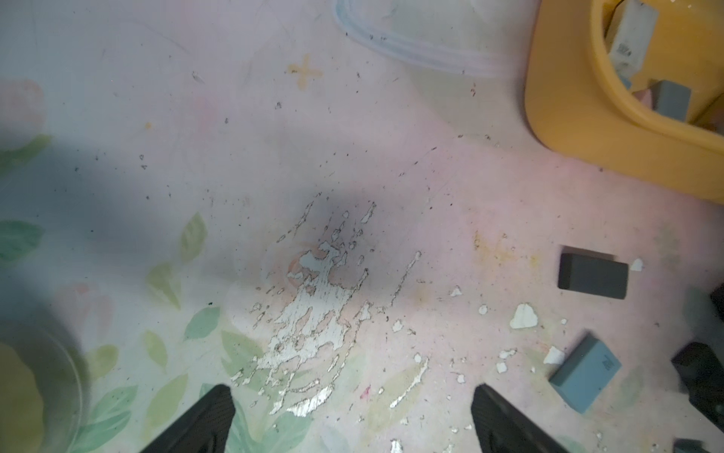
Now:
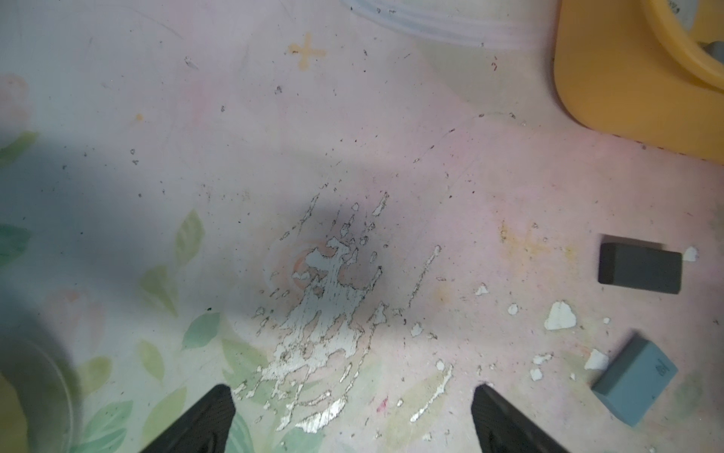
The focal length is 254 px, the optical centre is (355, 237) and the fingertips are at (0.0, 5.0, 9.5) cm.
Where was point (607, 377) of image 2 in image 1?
[562, 371]
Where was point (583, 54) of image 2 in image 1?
[546, 90]
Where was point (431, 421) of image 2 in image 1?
[408, 407]
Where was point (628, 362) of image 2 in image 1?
[580, 358]
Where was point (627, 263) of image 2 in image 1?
[582, 272]
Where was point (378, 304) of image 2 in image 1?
[364, 303]
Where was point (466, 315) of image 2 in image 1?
[441, 314]
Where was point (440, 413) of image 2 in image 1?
[416, 401]
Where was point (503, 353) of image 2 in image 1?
[474, 348]
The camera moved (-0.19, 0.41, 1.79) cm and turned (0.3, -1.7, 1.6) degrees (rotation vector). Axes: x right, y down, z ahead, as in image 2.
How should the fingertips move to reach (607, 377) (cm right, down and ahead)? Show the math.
Match in image 1: (562, 371)
Lens distortion: small
Without the rotation = (562, 371) rotated by (-0.3, 1.7, -1.6) degrees = (579, 370)
Shift in x = 579 - 607 = -28 px
Pixels from centre = 579 - 355 = 224 px
Depth = (focal length * move right - pixels from centre * move ahead) / shift = (254 * (-0.19) - 224 * 1.79) / (-28) = (-48.26 - 400.96) / (-28) = -449.22 / (-28) = 16.0 cm
Right of the camera ~ 15.9 cm
Down from the camera ~ 8.3 cm
Offset = (right, down, depth) - fingertips = (15.9, 8.3, 16.0) - (0.0, 5.0, 9.5) = (15.9, 3.3, 6.5) cm
Between the fingers? no
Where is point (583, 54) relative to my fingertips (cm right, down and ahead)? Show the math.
Match in image 1: (546, 90)
Lens distortion: small
Without the rotation = (546, 90) rotated by (-0.3, 1.7, -1.6) degrees = (553, 83)
Shift in x = 553 - 583 = -30 px
Pixels from centre = 553 - 355 = 198 px
Depth = (focal length * move right - pixels from centre * move ahead) / shift = (254 * (-0.19) - 198 * 1.79) / (-30) = (-48.26 - 354.42) / (-30) = -402.68 / (-30) = 13.4 cm
Right of the camera ~ 12.0 cm
Down from the camera ~ -9.0 cm
Offset = (right, down, depth) - fingertips = (12.0, -9.0, 13.4) - (0.0, 5.0, 9.5) = (12.0, -14.0, 3.9) cm
Between the fingers? no
